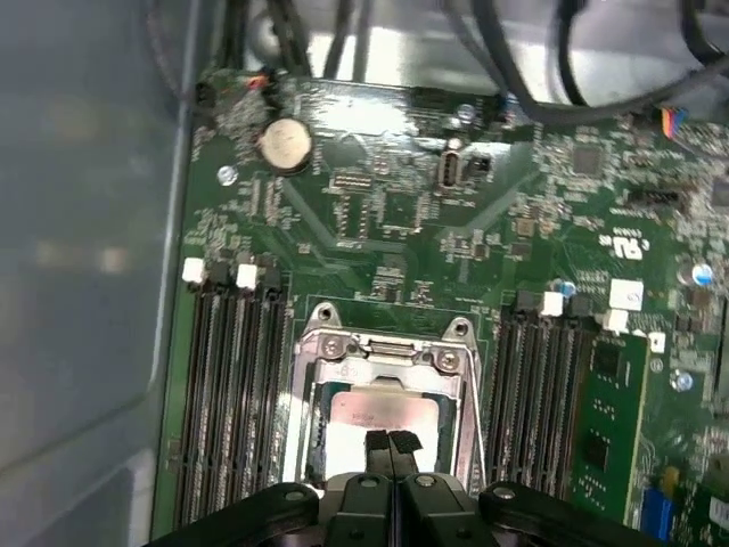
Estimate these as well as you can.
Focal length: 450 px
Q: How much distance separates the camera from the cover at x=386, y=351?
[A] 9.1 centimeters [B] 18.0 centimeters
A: B
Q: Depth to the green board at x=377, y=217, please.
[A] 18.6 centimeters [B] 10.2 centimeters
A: A
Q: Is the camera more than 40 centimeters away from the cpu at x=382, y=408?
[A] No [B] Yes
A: A
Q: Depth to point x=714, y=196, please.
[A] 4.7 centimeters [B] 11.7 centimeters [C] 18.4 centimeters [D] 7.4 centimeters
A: C
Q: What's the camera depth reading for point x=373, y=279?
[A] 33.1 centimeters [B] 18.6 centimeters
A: B
